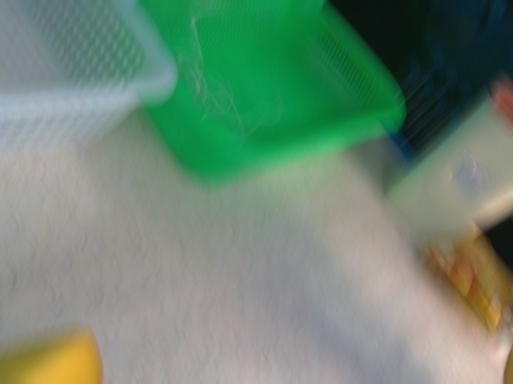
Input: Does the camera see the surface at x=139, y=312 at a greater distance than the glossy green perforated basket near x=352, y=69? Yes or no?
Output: no
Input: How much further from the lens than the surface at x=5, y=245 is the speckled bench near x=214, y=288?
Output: Looks like 2.6 in.
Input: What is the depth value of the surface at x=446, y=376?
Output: Looks like 19.3 in.
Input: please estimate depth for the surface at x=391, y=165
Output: It's 27.7 in away.
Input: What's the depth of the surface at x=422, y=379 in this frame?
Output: I'd say 18.5 in.
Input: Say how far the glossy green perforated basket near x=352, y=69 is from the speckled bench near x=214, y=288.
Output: That's roughly 16.4 in.
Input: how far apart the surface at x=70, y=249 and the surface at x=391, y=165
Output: approx 19.8 in
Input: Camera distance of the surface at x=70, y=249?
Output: I'd estimate 14.6 in.
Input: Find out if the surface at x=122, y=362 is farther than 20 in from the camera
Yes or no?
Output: no
